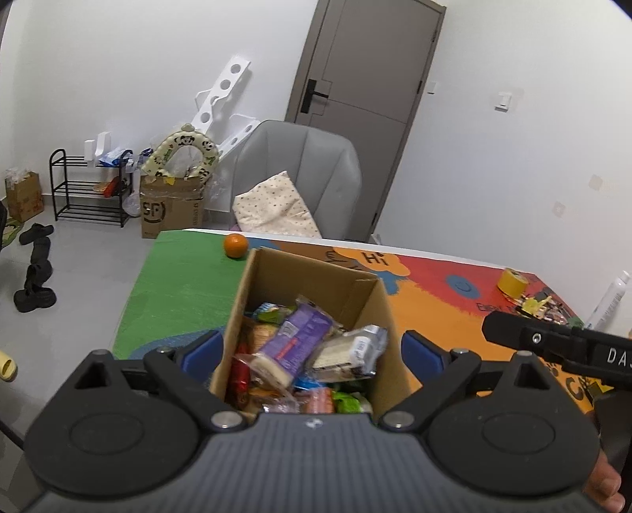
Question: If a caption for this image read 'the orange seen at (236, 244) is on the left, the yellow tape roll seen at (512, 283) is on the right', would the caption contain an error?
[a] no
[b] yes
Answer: a

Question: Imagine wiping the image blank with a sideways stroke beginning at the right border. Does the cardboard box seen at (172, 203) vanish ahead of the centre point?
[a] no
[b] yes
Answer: a

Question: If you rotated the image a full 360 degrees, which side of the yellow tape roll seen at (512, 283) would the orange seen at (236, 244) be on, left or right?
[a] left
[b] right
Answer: a

